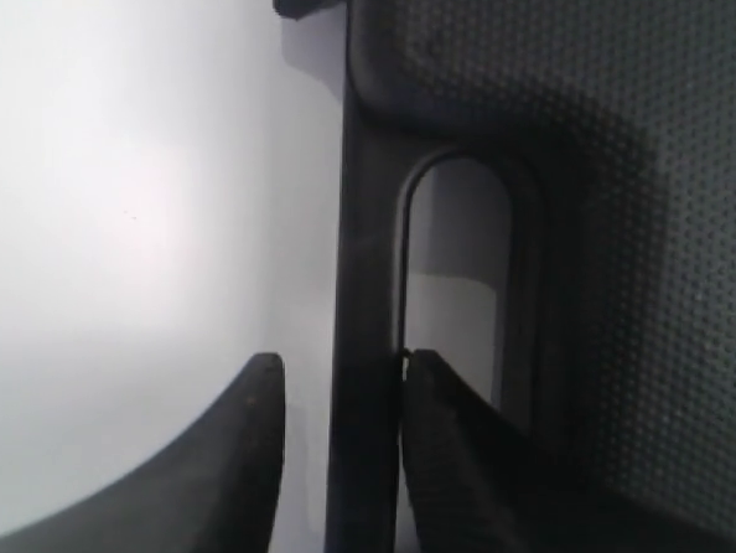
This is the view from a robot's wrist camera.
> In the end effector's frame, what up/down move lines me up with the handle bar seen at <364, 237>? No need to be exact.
Shift 3 cm up.
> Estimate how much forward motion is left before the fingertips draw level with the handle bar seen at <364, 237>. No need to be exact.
1 cm from the fingertips.
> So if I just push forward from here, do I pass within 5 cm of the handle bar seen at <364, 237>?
Yes.
